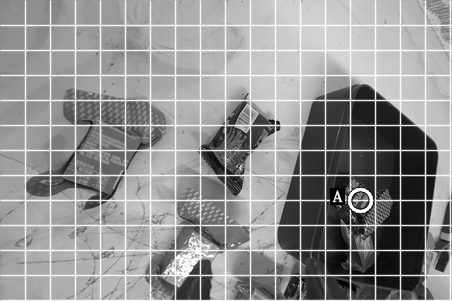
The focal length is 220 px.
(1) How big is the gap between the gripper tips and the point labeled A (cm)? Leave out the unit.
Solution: 21.8
